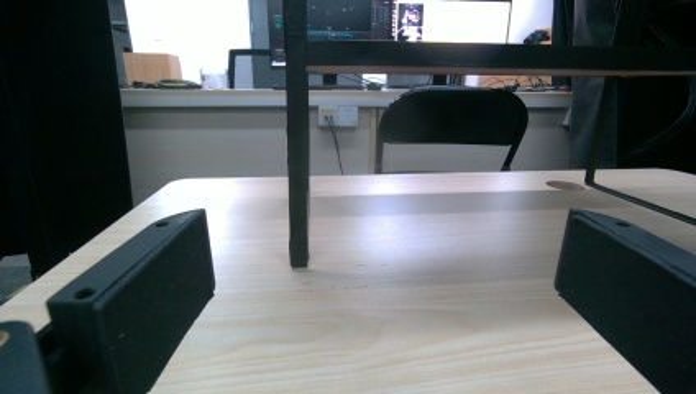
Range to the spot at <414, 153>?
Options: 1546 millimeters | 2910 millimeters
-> 1546 millimeters
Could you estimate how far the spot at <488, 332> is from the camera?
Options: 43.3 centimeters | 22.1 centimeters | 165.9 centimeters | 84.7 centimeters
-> 22.1 centimeters
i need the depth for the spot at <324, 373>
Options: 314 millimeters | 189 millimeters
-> 189 millimeters
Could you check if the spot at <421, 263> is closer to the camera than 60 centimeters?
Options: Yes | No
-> Yes
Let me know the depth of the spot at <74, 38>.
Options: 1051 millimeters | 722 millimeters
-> 1051 millimeters
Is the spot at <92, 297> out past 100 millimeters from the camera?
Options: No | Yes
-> No
